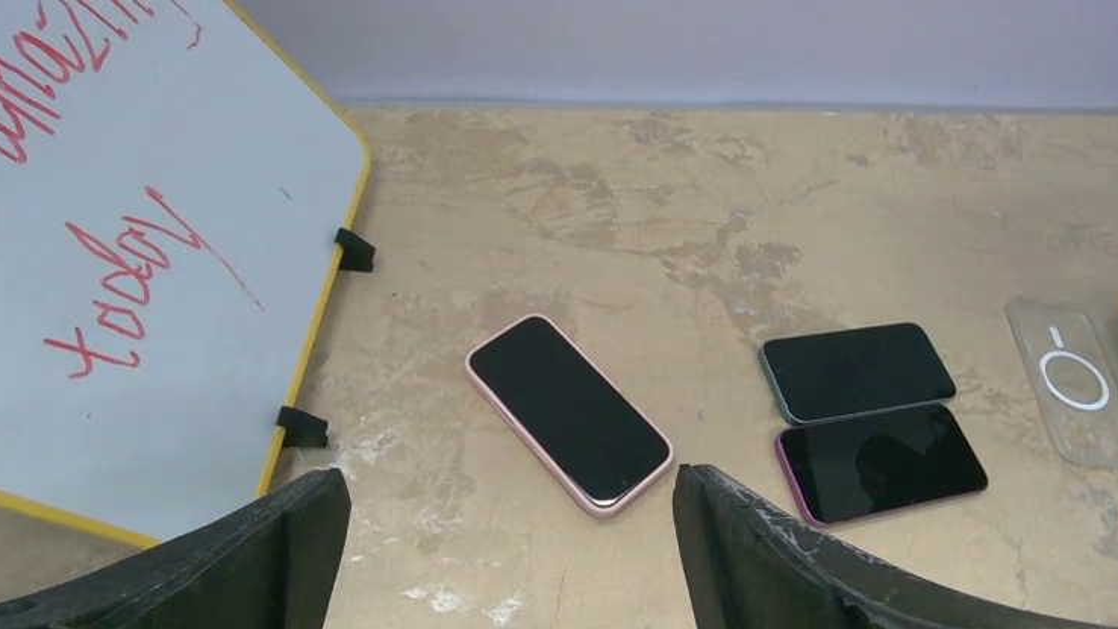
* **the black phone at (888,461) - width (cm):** 7.0
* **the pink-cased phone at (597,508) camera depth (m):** 0.413
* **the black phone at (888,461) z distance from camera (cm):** 45.5
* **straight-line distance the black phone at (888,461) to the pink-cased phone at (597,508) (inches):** 8.4
